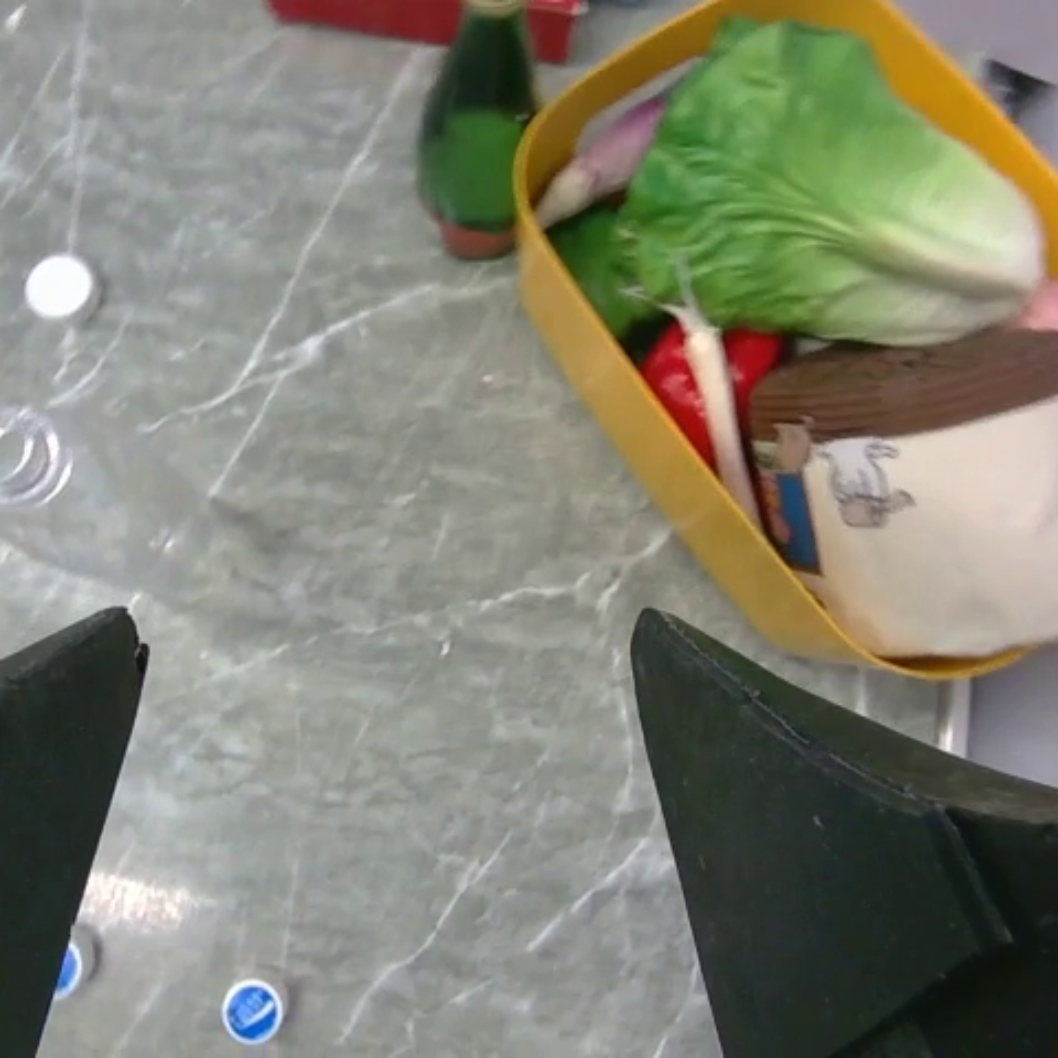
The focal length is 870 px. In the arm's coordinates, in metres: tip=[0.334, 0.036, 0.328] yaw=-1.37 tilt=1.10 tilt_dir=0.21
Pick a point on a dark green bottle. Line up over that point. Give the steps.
Dark green bottle: pixel (481, 100)
Where the gripper would land: (422, 690)
Gap right in the image ≈ 0.029 m
Gap up in the image ≈ 0.256 m
Image right, in the arm's axes = (cos(yaw), sin(yaw)) = (cos(-1.37), sin(-1.37)) = (0.199, -0.980)
Image up, in the arm's axes = (-sin(yaw), cos(yaw)) = (0.980, 0.199)
Move = gap right × image right + gap up × image up = 0.029 × (0.199, -0.980) + 0.256 × (0.980, 0.199) = (0.257, 0.023) m
New position = tip + move = (0.334, 0.036) + (0.257, 0.023) = (0.591, 0.059) m
Length of the move = √(0.257² + 0.023²) = 0.258 m
Already lined up (within 0.02 m)? 0.258 ≥ 0.02, so no
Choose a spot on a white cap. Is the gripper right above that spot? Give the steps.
White cap: pixel (60, 287)
Where the gripper would land: (422, 690)
Gap right in the image ≈ -0.207 m
Gap up in the image ≈ 0.225 m
Image right, in the arm's axes = (cos(yaw), sin(yaw)) = (cos(-1.37), sin(-1.37)) = (0.199, -0.980)
Image up, in the arm's axes = (-sin(yaw), cos(yaw)) = (0.980, 0.199)
Move = gap right × image right + gap up × image up = -0.207 × (0.199, -0.980) + 0.225 × (0.980, 0.199) = (0.179, 0.248) m
New position = tip + move = (0.334, 0.036) + (0.179, 0.248) = (0.513, 0.284) m
Length of the move = √(0.179² + 0.248²) = 0.306 m
Lined up (within 0.02 m)? 0.306 ≥ 0.02, so no
